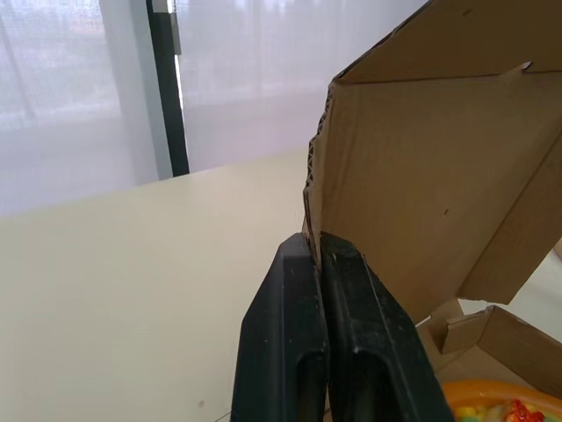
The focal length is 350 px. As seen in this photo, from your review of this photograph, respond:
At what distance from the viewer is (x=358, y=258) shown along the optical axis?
0.076 m

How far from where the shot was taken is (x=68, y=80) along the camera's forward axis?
0.558 m

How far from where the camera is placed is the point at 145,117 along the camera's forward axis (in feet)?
2.140

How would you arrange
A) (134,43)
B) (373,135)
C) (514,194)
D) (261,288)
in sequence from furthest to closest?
(134,43), (514,194), (373,135), (261,288)

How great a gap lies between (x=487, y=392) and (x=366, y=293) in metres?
0.212

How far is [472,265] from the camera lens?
0.854ft

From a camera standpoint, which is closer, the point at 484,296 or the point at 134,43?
the point at 484,296

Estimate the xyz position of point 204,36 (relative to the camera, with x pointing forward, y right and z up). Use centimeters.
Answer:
(64.6, -14.4, 33.0)

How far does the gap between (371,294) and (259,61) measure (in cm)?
73.2

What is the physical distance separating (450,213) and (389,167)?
0.310ft

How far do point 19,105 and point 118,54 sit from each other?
0.569ft

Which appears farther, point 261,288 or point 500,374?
point 500,374

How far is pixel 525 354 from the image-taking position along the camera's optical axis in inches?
9.96

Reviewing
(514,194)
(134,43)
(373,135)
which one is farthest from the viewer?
(134,43)

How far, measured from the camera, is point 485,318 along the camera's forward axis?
0.876 feet

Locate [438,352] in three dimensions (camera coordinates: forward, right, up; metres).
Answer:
(0.268, 0.122, -0.109)

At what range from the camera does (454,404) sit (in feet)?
0.704

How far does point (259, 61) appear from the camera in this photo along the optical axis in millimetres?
717

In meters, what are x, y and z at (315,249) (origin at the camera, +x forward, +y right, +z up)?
(0.078, 0.008, -0.008)

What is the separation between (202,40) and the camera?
64.7 centimetres

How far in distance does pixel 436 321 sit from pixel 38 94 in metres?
0.634

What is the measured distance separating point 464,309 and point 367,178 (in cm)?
25.3

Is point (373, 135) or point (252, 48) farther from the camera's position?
point (252, 48)
